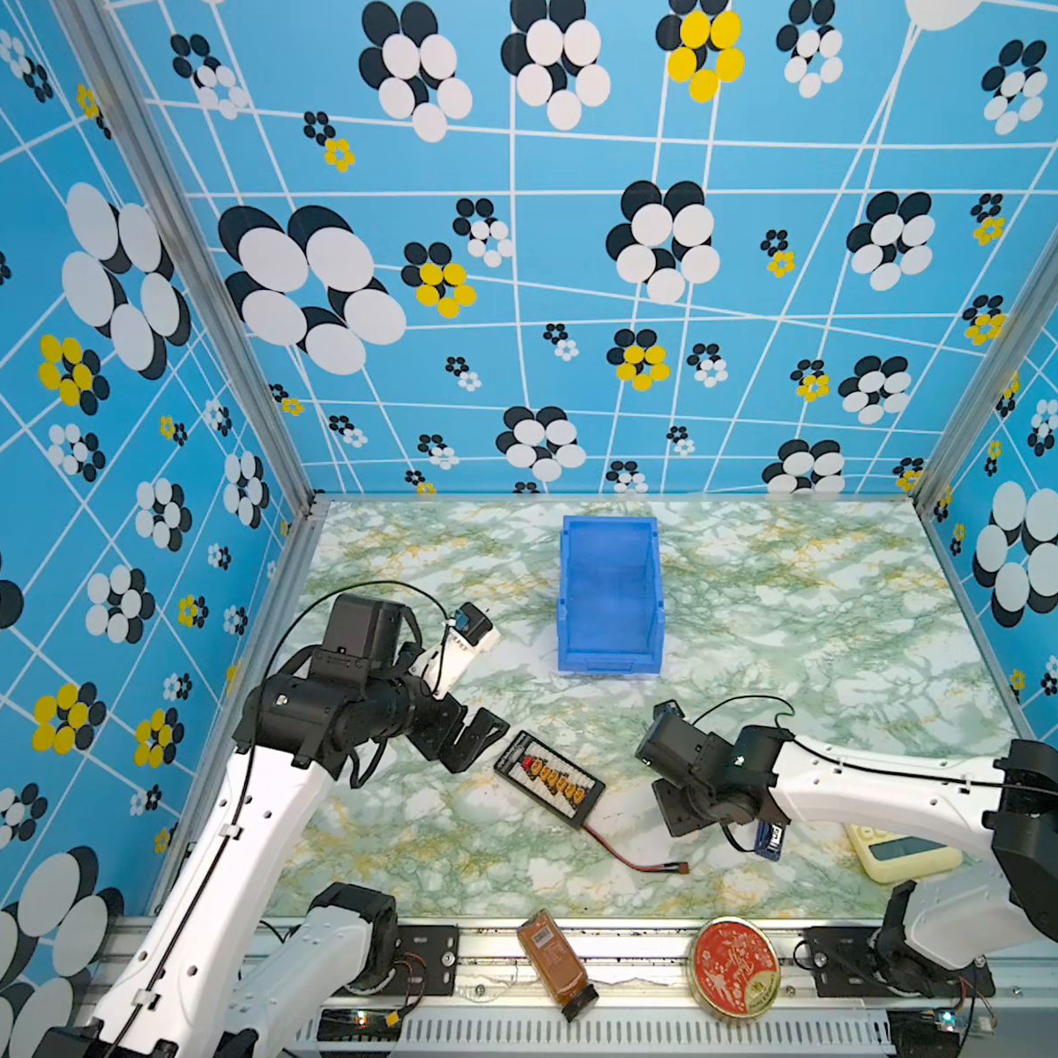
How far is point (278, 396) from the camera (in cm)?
109.3
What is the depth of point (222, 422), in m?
1.01
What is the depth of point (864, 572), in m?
1.12
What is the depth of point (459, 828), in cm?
85.1
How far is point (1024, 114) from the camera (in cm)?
78.2
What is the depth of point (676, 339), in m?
1.01
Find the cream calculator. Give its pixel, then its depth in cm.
(885, 854), 80.1 cm
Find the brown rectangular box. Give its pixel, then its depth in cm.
(553, 961), 71.5 cm
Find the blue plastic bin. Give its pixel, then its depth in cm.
(611, 589), 109.5 cm
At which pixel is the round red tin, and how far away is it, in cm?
(733, 968), 71.4 cm
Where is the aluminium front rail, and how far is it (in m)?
(647, 1003), 0.737 m
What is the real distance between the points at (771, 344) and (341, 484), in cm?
81.4
